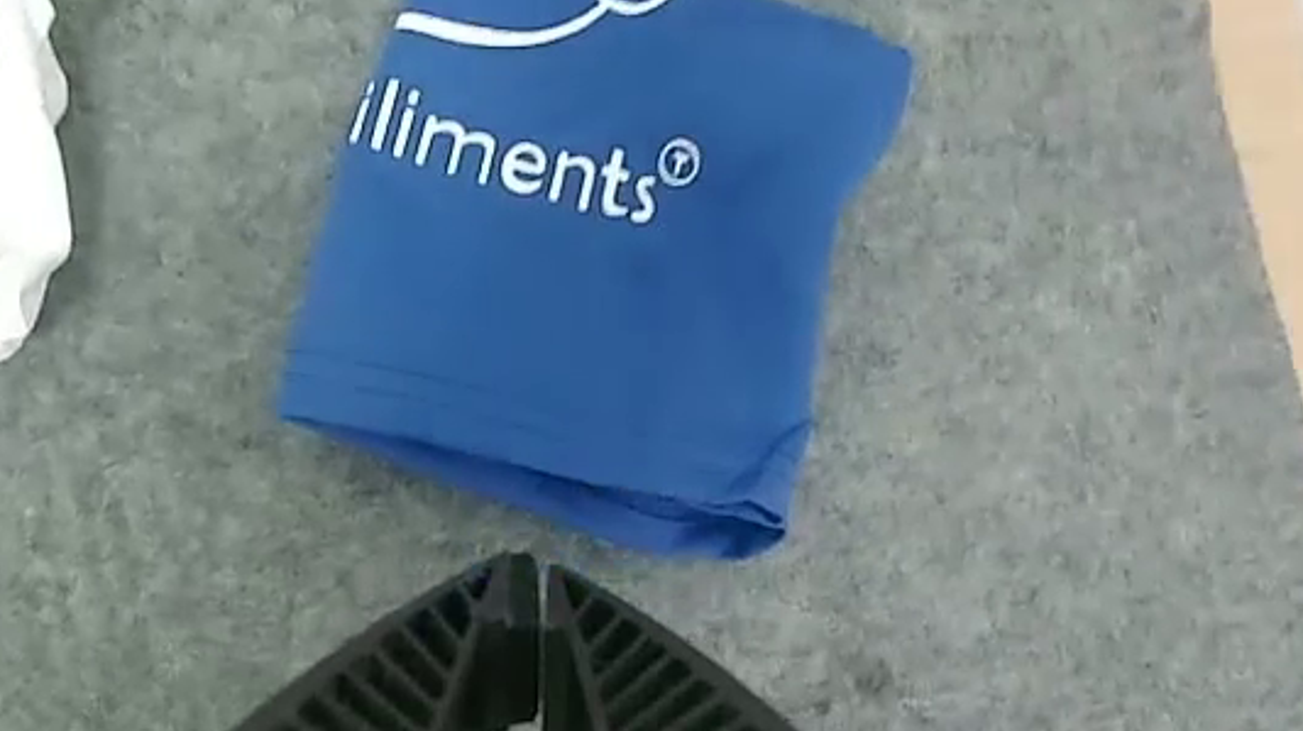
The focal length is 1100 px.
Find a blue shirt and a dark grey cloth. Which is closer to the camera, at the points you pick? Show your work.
Blue shirt: pixel (607, 145), depth ≈ 28.9 cm
Dark grey cloth: pixel (1047, 609), depth ≈ 34.0 cm
Compare the depths: 28.9 < 34.0
Closer: blue shirt
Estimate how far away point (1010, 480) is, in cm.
34.2
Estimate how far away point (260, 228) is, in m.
0.287
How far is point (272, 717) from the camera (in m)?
0.100
